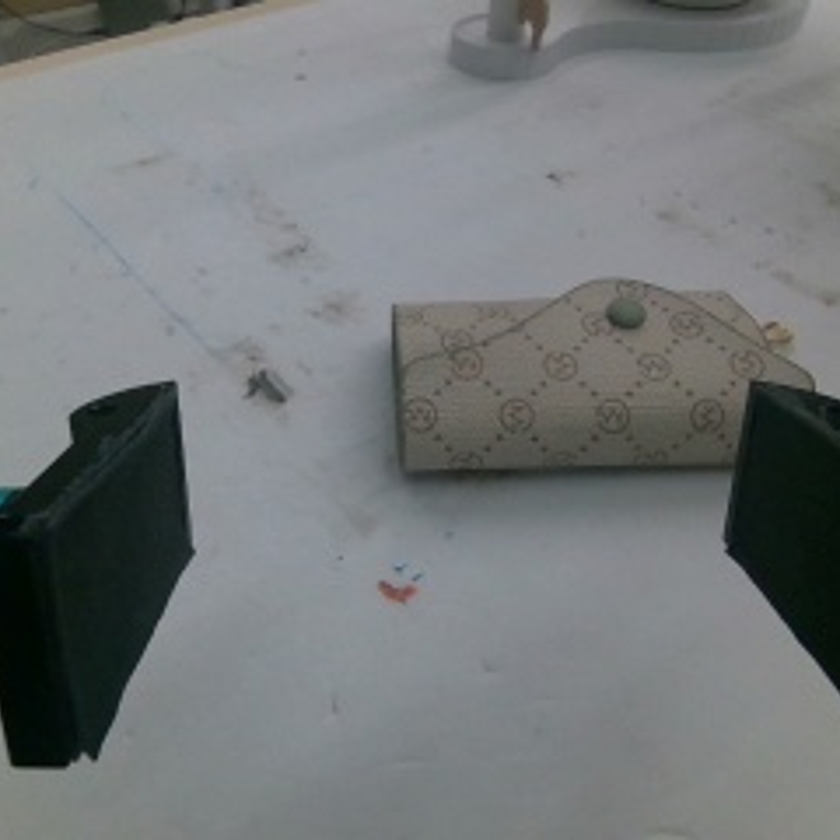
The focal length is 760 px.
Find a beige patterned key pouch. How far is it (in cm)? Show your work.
Pixel: (586, 379)
Edges: (393, 377), (803, 370)
Apparent size = sqrt((803 - 393)^2 + (377 - 370)^2) = 410 px
Actual size: about 10.7 cm
Depth = focal length * actual size / apparent size = 760 * 10.7 / 410 = 19.8 cm
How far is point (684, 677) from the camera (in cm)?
16.9
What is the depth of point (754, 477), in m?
0.101
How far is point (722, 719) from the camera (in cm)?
16.2
